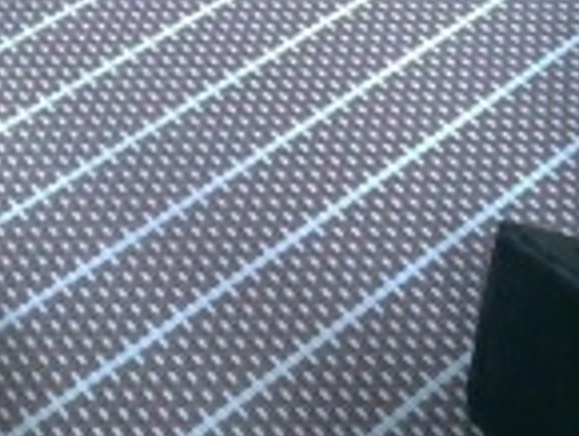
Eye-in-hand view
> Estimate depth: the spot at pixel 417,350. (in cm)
Approximately 11.3 cm.
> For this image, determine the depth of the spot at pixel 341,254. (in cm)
11.8 cm from the camera.
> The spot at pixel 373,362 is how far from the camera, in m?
About 0.111 m from the camera.
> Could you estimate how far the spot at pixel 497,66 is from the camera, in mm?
Close to 139 mm.
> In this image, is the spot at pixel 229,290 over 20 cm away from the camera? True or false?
False.
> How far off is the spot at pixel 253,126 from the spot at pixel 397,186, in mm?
It's about 22 mm.
